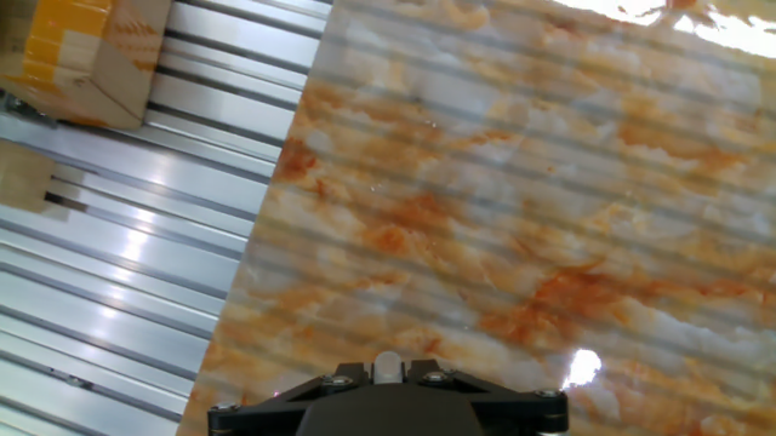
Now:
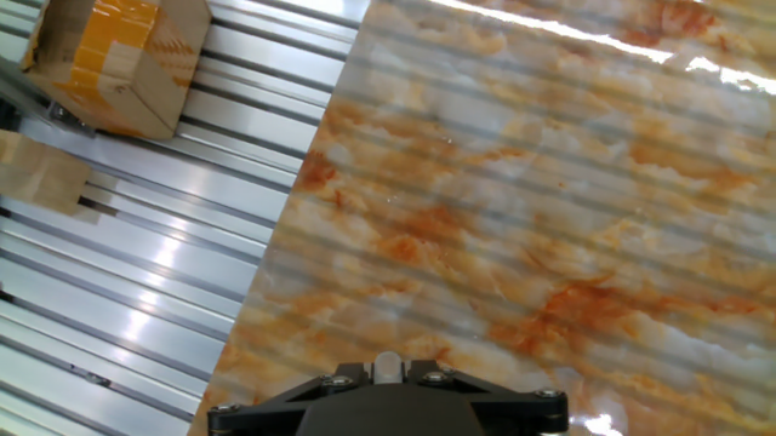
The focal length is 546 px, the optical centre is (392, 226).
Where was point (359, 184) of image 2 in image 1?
[341, 173]
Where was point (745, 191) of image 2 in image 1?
[734, 172]
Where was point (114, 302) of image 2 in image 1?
[89, 301]
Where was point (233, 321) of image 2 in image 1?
[216, 318]
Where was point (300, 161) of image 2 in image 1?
[277, 149]
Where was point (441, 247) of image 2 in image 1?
[429, 237]
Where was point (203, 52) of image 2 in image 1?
[166, 32]
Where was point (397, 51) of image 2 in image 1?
[376, 27]
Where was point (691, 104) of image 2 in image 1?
[682, 81]
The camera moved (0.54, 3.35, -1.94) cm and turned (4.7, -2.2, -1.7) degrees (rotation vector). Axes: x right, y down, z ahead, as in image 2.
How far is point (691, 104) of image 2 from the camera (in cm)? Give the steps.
In image 1: (682, 81)
Lens distortion: small
Corrected for the turn = (682, 81) rotated by (-4.7, 2.2, 1.7) degrees = (708, 134)
Disparity in y = 134 - 104 = 30 px
Pixels from centre = 134 - 226 = -92 px
Depth = (focal length · move down - pixels from centre · move ahead) / disparity = (546 · 3.35 - (-92) · (-1.94)) / 30 = (1829.1 - 178.48) / 30 = 1650.62 / 30 = 55.0 cm
